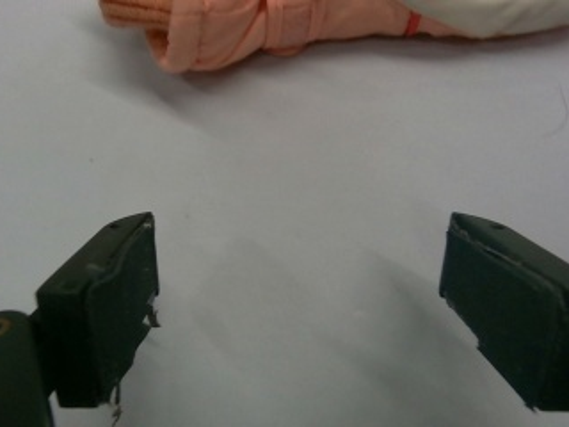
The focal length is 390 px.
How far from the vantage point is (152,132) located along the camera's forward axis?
0.471 feet

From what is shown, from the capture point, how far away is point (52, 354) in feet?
0.206

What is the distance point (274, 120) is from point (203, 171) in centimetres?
3.4

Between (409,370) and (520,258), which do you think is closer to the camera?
(520,258)

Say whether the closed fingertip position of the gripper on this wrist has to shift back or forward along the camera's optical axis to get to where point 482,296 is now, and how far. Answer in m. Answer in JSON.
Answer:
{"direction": "back", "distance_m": 0.032}

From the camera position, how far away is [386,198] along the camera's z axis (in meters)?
0.133

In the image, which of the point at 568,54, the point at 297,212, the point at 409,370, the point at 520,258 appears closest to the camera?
the point at 520,258

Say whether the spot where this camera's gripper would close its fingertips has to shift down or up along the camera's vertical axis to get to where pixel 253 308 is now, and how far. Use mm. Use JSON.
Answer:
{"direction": "down", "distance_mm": 22}

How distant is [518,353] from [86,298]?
7.6 centimetres

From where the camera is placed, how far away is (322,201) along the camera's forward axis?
132 mm

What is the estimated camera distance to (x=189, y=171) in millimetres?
136

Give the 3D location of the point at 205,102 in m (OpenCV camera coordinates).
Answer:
(-0.031, -0.044, 0.150)

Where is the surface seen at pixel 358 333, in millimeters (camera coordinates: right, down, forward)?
(21, 35, 113)

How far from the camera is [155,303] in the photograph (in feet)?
0.377

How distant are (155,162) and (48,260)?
0.048 metres

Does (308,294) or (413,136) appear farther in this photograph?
(413,136)

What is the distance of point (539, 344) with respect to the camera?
67 mm

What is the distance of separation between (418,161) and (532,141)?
44 mm

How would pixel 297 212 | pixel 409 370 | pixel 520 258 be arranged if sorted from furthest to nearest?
pixel 297 212, pixel 409 370, pixel 520 258

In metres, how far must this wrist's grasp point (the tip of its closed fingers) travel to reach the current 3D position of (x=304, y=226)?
0.015

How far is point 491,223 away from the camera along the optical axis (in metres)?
0.088

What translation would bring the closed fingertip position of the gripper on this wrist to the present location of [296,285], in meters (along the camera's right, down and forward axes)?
(0.000, 0.016, 0.006)

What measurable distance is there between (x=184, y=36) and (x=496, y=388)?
146 mm

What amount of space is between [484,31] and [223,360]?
0.513 feet

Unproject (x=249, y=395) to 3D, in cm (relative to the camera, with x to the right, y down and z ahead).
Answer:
(-0.9, 5.0, 10.5)

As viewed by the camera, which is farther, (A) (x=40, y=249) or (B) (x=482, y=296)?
(A) (x=40, y=249)

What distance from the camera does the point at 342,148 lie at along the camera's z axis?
5.57 inches
